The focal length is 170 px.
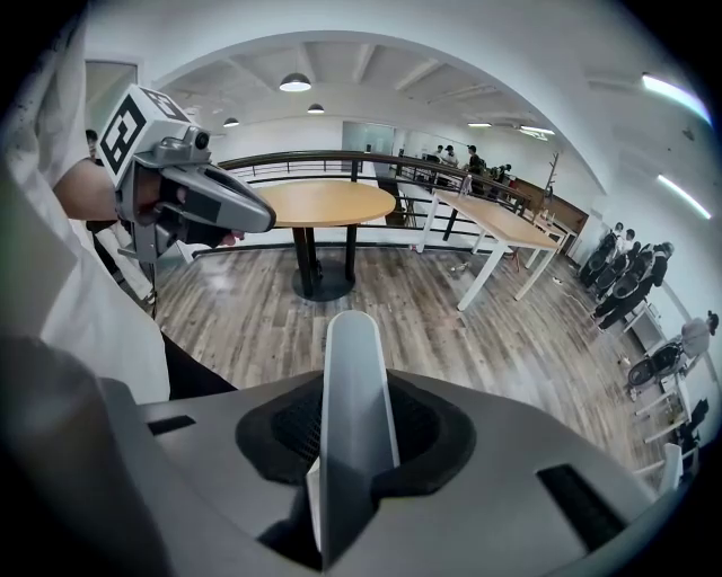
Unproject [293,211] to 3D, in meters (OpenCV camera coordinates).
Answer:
(-0.315, -0.363, 0.755)

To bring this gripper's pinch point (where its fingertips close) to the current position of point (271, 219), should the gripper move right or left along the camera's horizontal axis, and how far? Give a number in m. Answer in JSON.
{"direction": "left", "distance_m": 0.073}

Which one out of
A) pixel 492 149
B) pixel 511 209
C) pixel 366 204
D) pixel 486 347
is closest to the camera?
pixel 366 204

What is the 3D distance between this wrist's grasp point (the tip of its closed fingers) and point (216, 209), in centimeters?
16.2

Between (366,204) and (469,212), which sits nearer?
(366,204)

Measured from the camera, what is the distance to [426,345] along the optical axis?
1.121 meters

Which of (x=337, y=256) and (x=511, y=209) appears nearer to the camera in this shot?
(x=337, y=256)

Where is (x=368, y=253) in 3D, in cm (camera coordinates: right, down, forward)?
(10.2, -37.7, 188.7)

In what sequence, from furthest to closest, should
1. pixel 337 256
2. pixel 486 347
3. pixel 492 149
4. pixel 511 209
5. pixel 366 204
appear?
pixel 492 149
pixel 511 209
pixel 337 256
pixel 486 347
pixel 366 204

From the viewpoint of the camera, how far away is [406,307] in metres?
1.362

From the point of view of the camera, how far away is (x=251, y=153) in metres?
4.708

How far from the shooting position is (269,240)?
1854 mm

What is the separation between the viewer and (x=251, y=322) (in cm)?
113.8

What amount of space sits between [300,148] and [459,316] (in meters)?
7.191

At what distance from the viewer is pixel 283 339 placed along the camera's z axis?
1.074 metres

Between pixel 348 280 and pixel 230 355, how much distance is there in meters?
1.099

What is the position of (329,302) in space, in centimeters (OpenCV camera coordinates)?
(-23.3, 12.8, 134.3)

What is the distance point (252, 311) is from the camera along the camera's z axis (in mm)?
1211

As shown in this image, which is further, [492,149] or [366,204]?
[492,149]

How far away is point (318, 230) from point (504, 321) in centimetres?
226.8

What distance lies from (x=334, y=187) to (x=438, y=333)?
4.391 ft

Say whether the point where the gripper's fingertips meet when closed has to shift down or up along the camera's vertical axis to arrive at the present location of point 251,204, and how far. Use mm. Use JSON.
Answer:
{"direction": "up", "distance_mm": 124}

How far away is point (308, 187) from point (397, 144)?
257.72 inches

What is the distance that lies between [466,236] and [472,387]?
7.125 ft

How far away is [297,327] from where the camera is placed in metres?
1.154

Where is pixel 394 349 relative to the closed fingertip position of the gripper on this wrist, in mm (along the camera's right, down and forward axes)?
(241, 371, 982)

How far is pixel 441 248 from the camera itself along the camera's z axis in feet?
6.792
